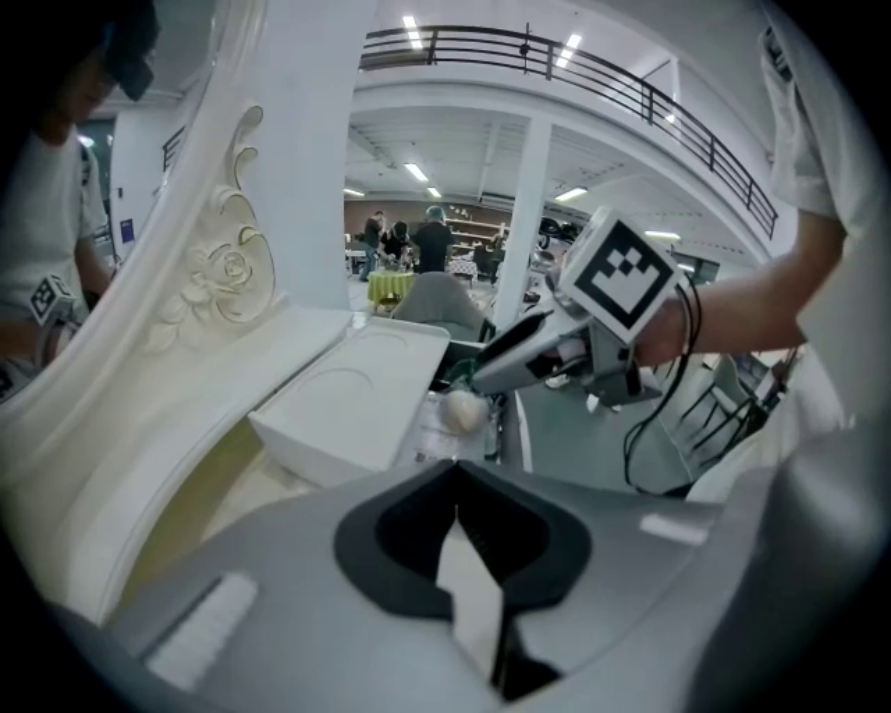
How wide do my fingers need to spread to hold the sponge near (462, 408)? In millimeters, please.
~59 millimeters
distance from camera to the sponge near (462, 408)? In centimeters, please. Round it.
~25 centimeters
